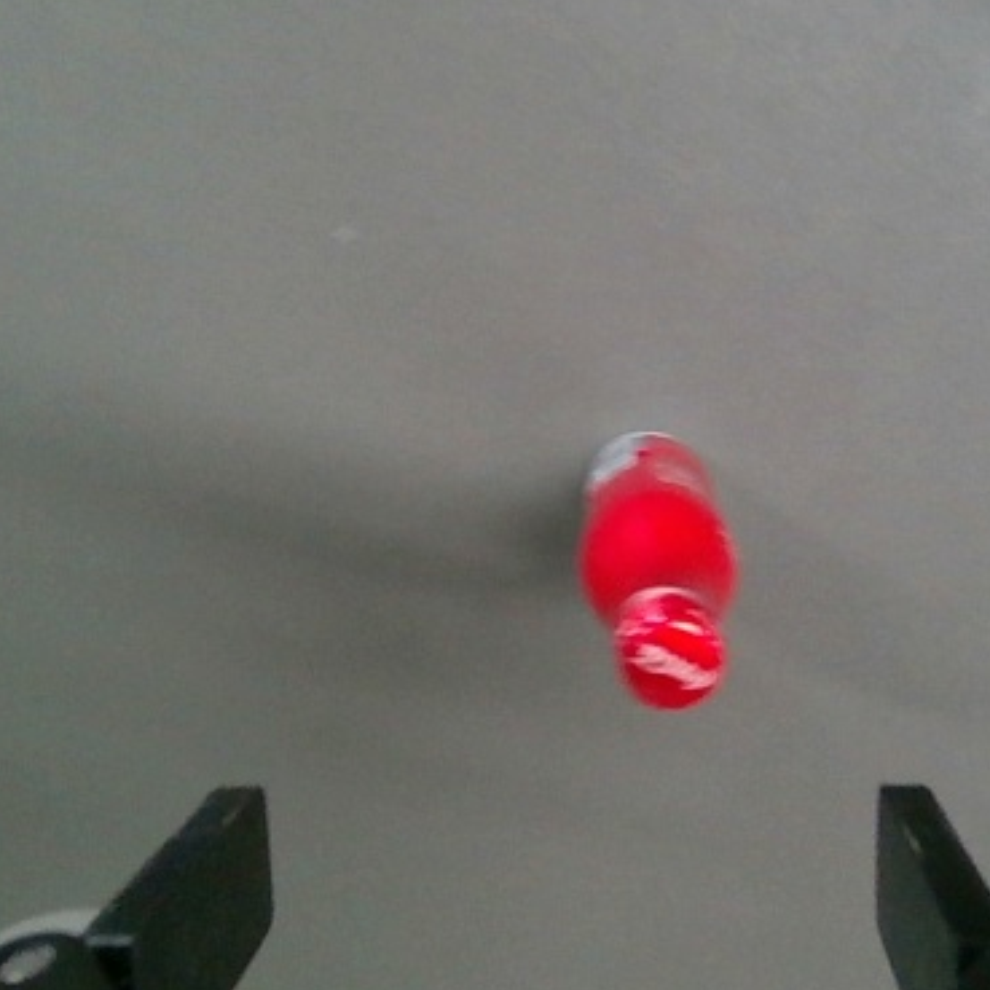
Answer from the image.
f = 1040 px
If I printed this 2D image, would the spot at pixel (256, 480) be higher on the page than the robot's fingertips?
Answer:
Yes.
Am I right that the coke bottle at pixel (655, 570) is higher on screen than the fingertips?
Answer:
Yes.
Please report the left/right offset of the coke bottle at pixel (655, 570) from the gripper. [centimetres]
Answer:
Right 1.7 centimetres.
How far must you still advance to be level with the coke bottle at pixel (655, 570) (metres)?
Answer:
About 0.143 metres.
